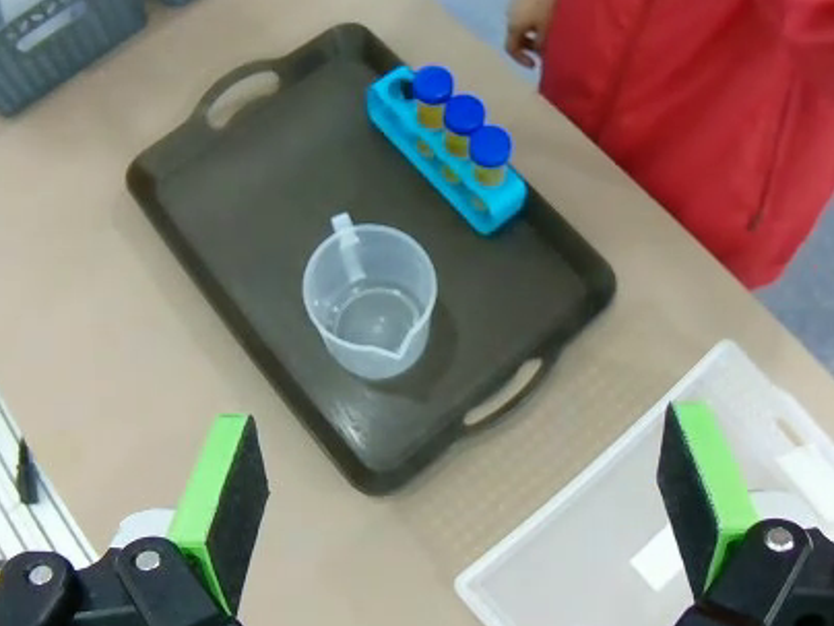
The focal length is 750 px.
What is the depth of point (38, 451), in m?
0.57
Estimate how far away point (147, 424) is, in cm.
59.0
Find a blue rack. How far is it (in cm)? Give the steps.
Pixel: (484, 207)
Opposite edges: (380, 80), (510, 216)
Size in the image = sqrt((510 - 380)^2 + (216 - 80)^2) = 188 px
Physical size: about 17.3 cm
Depth = focal length * physical size / size in the image = 750 * 17.3 / 188 = 69.0 cm
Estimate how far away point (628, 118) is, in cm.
70.3
